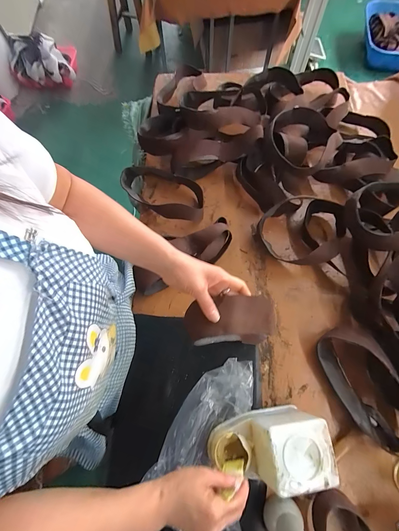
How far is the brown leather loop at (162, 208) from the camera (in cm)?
75.0
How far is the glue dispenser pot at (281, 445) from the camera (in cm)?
49.7
